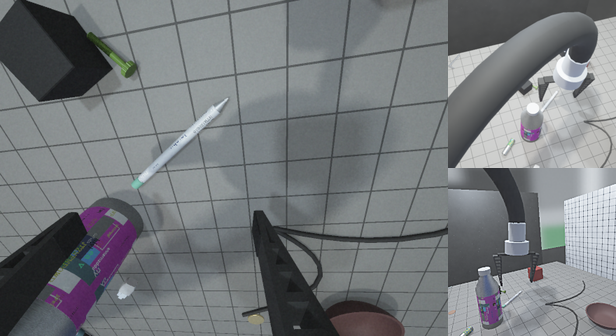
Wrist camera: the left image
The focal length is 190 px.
the coin side relative to gripper (left/right) - right
move to the bowl in tool frame - 8 in to the right, then 8 in down, then 1 in forward
the block from gripper fingertips - 5 in
the plug in-plane gripper correction - 4 in to the left, then 7 in down
fingertip aim correction toward the bolt - 1 in to the left, then 3 in up
gripper tip distance to the pen located at (x=180, y=143) - 3 in
